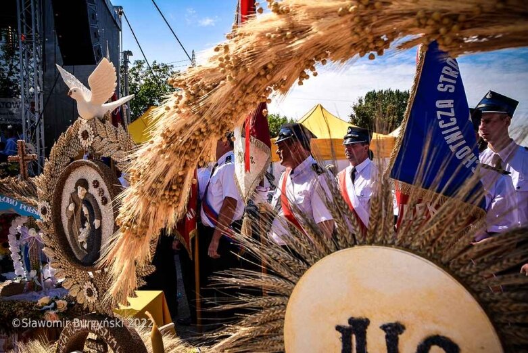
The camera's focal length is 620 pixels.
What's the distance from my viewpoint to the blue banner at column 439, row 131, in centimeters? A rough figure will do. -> about 300 centimeters
